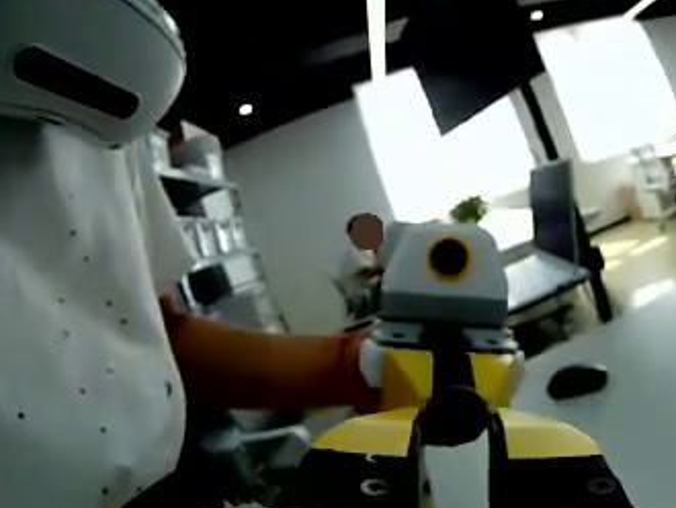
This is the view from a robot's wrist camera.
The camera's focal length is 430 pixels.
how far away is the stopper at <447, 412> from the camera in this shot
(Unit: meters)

0.13

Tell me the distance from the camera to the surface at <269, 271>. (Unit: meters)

4.55

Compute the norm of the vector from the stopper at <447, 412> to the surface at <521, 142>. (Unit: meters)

4.52

